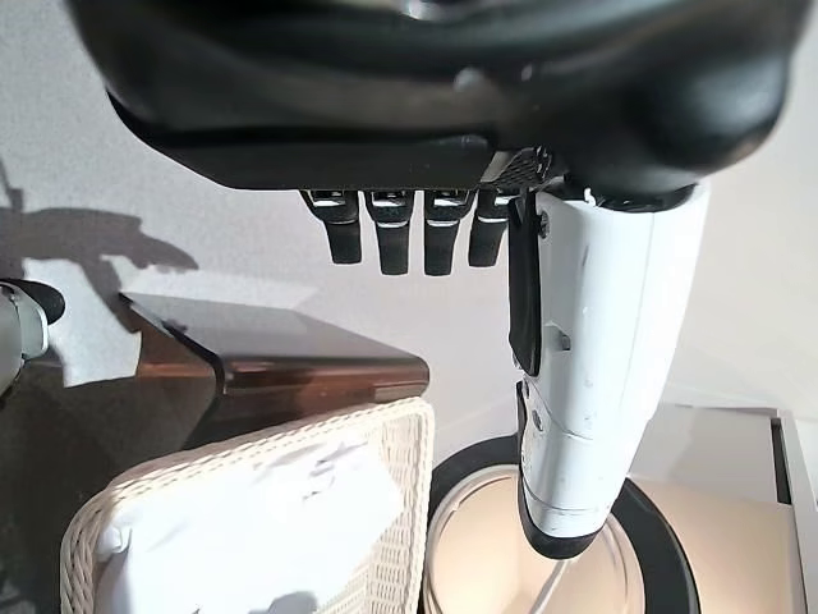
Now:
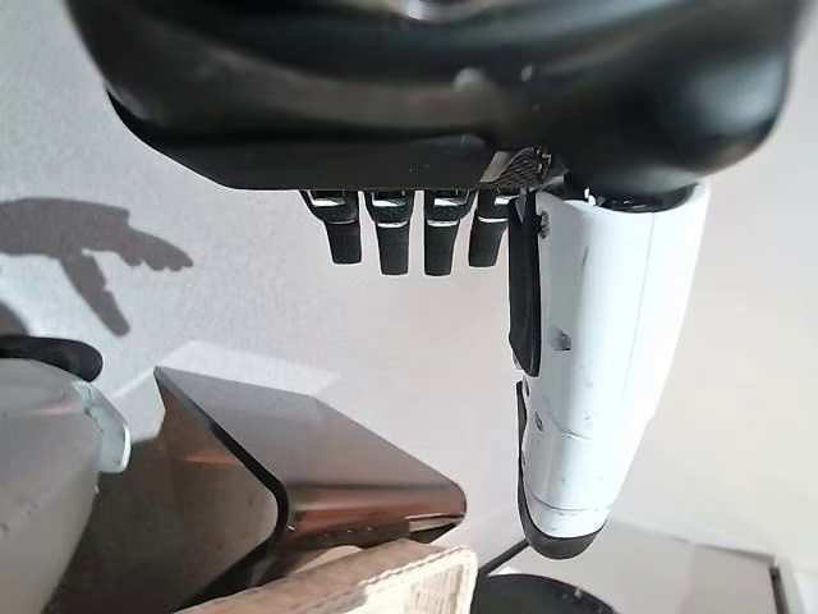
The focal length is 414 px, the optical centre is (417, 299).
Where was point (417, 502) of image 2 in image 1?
[372, 370]
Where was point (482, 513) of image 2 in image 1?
[487, 403]
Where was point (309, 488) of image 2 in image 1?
[252, 360]
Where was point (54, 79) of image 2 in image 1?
out of view
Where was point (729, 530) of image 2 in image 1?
[732, 392]
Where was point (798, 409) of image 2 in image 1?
[799, 267]
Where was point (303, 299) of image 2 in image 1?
[261, 216]
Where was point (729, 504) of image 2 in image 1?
[731, 368]
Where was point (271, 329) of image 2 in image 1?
[234, 248]
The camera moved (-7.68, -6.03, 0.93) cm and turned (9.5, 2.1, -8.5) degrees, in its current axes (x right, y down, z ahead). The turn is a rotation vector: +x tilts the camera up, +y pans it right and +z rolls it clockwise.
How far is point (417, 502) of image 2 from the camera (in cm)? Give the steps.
Match in image 1: (372, 370)
Lens distortion: small
With the camera's turn undone = (372, 370) rotated by (-9.5, -2.1, 8.5) degrees = (339, 435)
Disparity in x = 339 - 417 = -78 px
Pixels from centre = 339 - 417 = -78 px
Depth = (focal length × move right - pixels from centre × move ahead) / disparity = (414 × (-7.68) - (-78) × 0.93) / (-78) = (-3179.52 - (-72.54)) / (-78) = -3106.98 / (-78) = 39.8 cm
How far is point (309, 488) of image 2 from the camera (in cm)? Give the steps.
Match in image 1: (252, 360)
Lens distortion: small
With the camera's turn undone = (252, 360) rotated by (-9.5, -2.1, 8.5) degrees = (215, 406)
Disparity in x = 215 - 309 = -94 px
Pixels from centre = 215 - 417 = -202 px
Depth = (focal length × move right - pixels from centre × move ahead) / disparity = (414 × (-7.68) - (-202) × 0.93) / (-94) = (-3179.52 - (-187.86)) / (-94) = -2991.66 / (-94) = 31.8 cm
